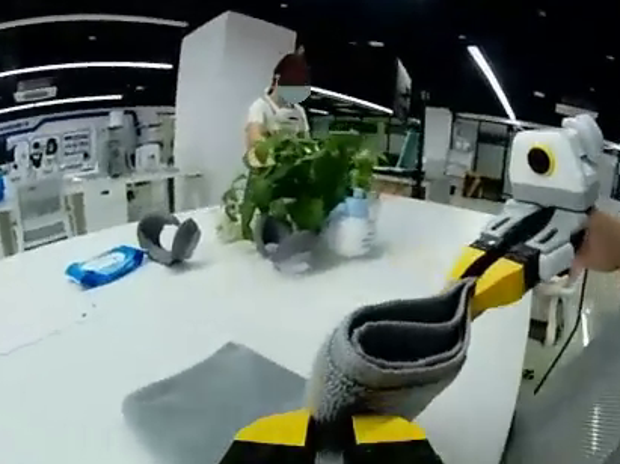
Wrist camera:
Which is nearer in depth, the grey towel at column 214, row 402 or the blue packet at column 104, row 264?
The grey towel
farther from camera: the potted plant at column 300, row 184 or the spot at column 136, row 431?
The potted plant at column 300, row 184
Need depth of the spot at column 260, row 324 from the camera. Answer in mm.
454 millimeters
